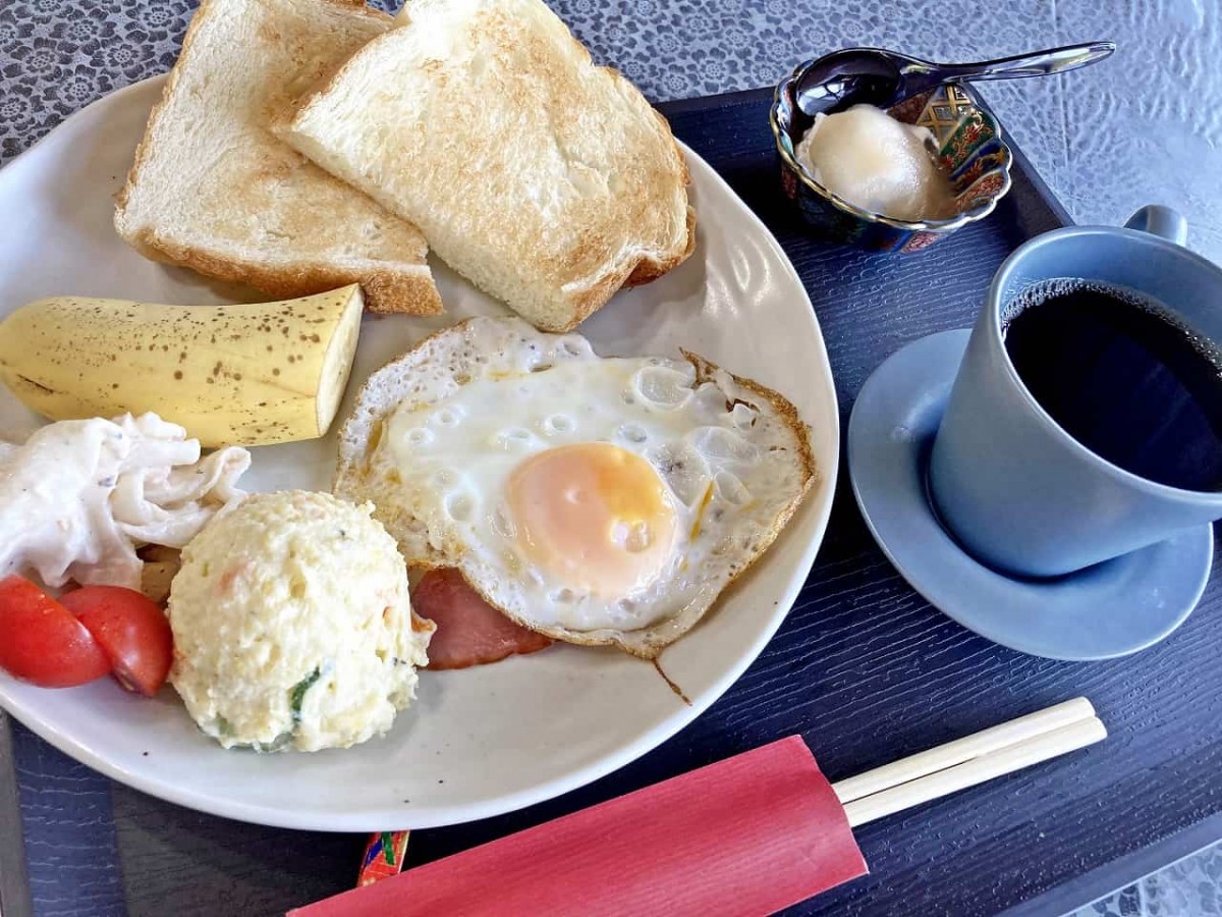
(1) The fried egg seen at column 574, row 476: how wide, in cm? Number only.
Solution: 8.7
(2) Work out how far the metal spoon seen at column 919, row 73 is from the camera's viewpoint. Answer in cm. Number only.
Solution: 43.0
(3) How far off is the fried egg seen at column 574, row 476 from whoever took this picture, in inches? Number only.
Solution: 13.7
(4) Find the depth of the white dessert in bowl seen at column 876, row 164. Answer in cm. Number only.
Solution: 40.8
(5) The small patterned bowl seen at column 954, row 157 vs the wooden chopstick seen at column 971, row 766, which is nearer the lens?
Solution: wooden chopstick
